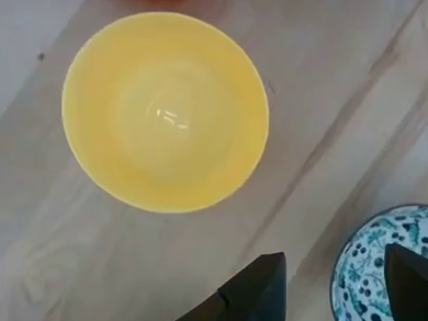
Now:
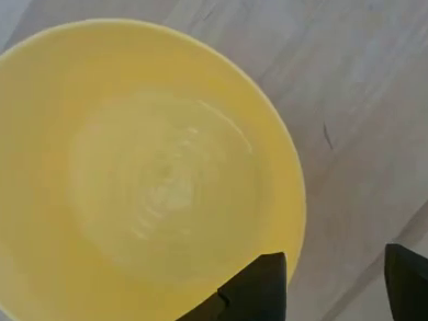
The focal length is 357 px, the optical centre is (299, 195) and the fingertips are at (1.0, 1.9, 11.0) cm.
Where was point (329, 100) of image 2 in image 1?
[272, 63]
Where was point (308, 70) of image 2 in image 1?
[259, 46]
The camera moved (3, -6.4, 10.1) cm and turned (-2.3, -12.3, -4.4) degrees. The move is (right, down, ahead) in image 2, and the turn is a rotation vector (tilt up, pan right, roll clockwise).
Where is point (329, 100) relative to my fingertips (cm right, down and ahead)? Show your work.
Same point in image 1: (272, 63)
Lens distortion: small
With the camera's turn undone = (272, 63) rotated by (2.3, 12.3, 4.4) degrees = (360, 46)
Parallax in y = 46 − 100 = -54 px
Pixels from centre = 46 − 195 = -149 px
Depth = (focal length × move down − pixels from centre × move ahead) ÷ parallax = (357 × (-6.4) − (-149) × 10.1) ÷ (-54) = (-2284.8 − (-1504.9)) ÷ (-54) = -779.9 ÷ (-54) = 14.4 cm
Right of the camera = (x − centre x) × depth ÷ focal length = (329 − 299) × 14.4 ÷ 357 = 1.2 cm
Down from the camera = (y − centre y) × depth ÷ focal length = (100 − 195) × 14.4 ÷ 357 = -3.8 cm
From the fingertips = (right, down, depth) − fingertips = (1.2, -3.8, 14.4) − (1.0, 1.9, 11.0) = (0.2, -5.7, 3.4) cm
Would the fingertips close on that exact spot? no
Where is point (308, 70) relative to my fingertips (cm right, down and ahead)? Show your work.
Same point in image 1: (259, 46)
Lens distortion: small
With the camera's turn undone = (259, 46) rotated by (2.3, 12.3, 4.4) degrees = (348, 29)
Parallax in y = 29 − 70 = -41 px
Pixels from centre = 29 − 195 = -166 px
Depth = (focal length × move down − pixels from centre × move ahead) ÷ parallax = (357 × (-6.4) − (-166) × 10.1) ÷ (-41) = (-2284.8 − (-1676.6)) ÷ (-41) = -608.2 ÷ (-41) = 14.8 cm
Right of the camera = (x − centre x) × depth ÷ focal length = (308 − 299) × 14.8 ÷ 357 = 0.4 cm
Down from the camera = (y − centre y) × depth ÷ focal length = (70 − 195) × 14.8 ÷ 357 = -5.2 cm
From the fingertips = (right, down, depth) − fingertips = (0.4, -5.2, 14.8) − (1.0, 1.9, 11.0) = (-0.6, -7.1, 3.8) cm
Would the fingertips close on that exact spot? no
